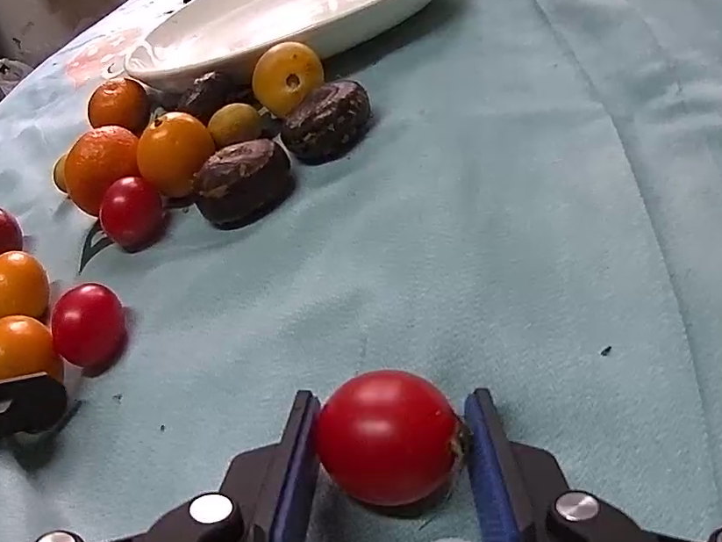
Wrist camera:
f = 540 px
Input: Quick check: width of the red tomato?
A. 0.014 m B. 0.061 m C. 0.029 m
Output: C. 0.029 m
